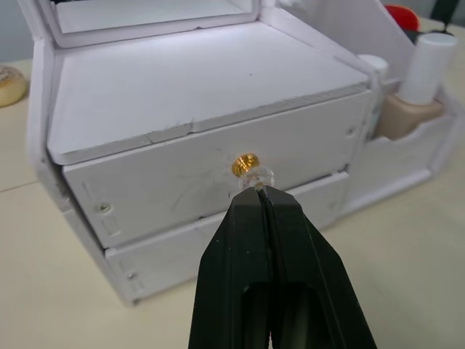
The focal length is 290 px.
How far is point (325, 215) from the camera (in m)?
0.204
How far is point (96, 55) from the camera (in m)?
0.188
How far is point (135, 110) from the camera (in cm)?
12.8
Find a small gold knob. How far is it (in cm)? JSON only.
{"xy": [248, 161], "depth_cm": 13.6}
